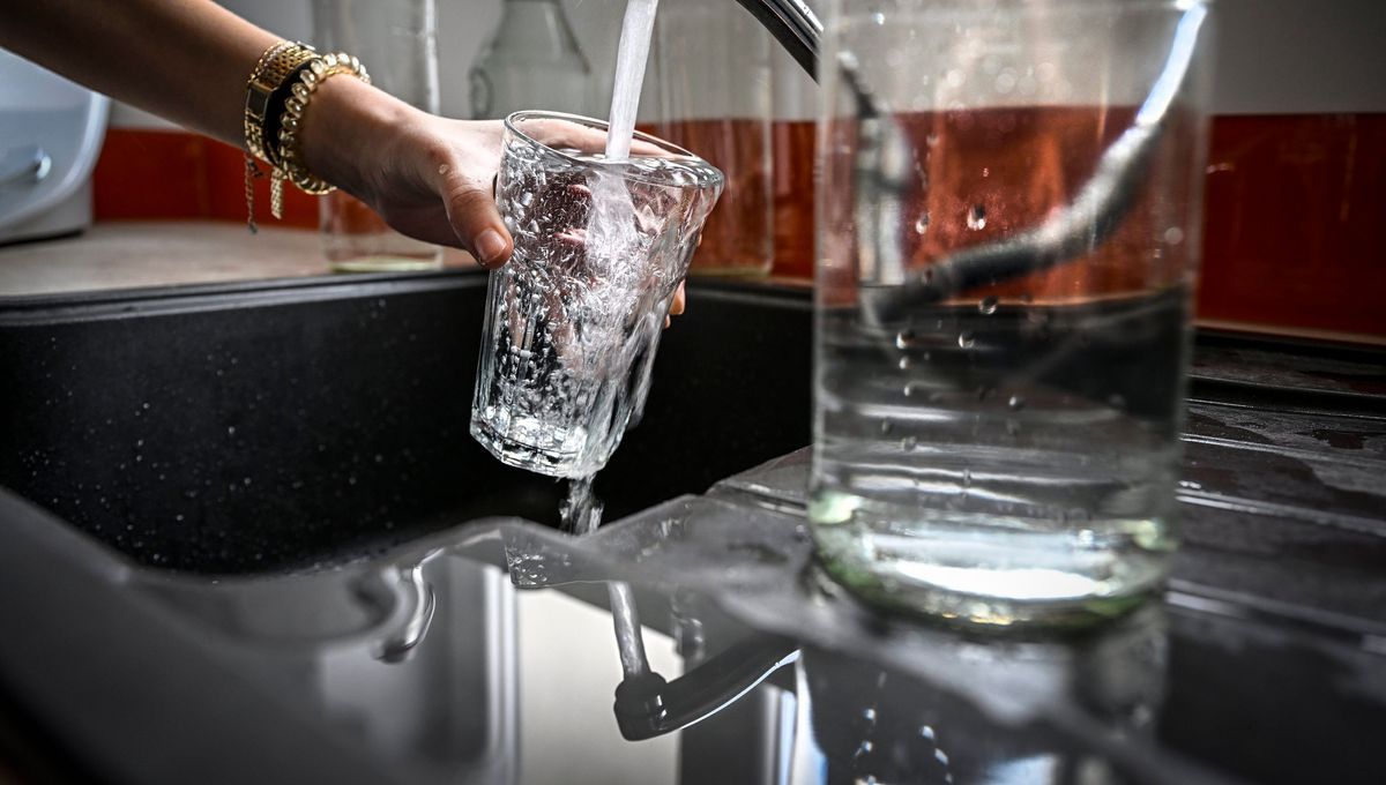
Question: Is it the gold chain bracelet at pixel (284, 117) or the drinking glass at pixel (580, 286) that's larger?
Answer: The drinking glass

Question: Checking: how far is the gold chain bracelet at pixel (284, 117) from my camera right now?
Answer: 24.8 inches

Question: How long is the gold bracelet at pixel (258, 116), as best you can tell?
Answer: 3.0 inches

